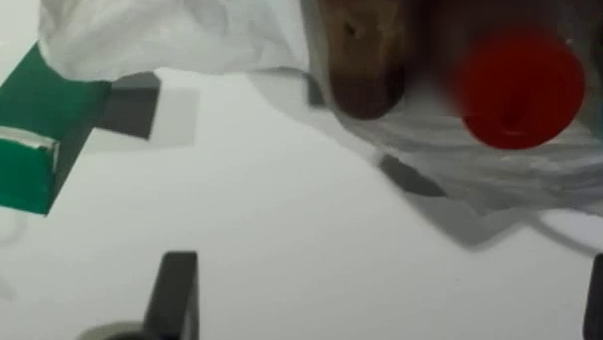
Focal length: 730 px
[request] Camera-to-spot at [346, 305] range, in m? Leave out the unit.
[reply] 0.460
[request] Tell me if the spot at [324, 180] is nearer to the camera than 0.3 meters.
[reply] No
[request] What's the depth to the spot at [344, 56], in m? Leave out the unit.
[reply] 0.312
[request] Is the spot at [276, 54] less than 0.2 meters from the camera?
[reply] No
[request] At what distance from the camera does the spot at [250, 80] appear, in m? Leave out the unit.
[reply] 0.376
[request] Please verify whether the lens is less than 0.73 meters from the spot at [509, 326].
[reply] Yes
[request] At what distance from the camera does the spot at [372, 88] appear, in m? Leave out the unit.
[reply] 0.311
